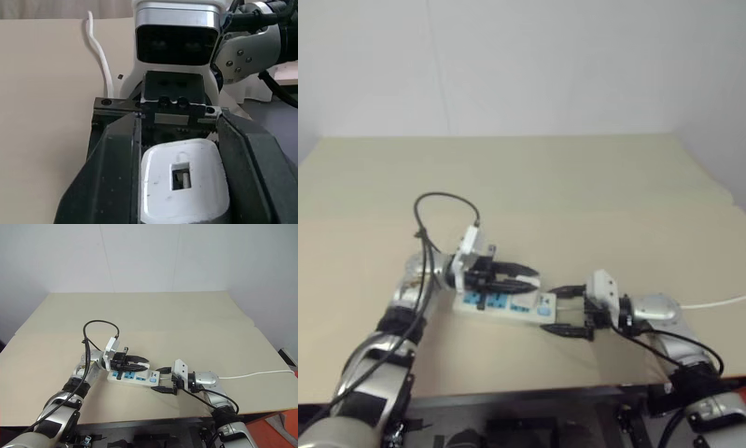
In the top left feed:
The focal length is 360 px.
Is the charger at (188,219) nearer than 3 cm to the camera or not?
no
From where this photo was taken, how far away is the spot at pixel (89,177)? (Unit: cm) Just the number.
7.1
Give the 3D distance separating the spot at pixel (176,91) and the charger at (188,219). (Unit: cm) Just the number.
12.1
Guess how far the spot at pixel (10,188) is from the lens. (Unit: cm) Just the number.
23.8
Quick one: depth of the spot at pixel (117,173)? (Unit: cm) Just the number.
7.0
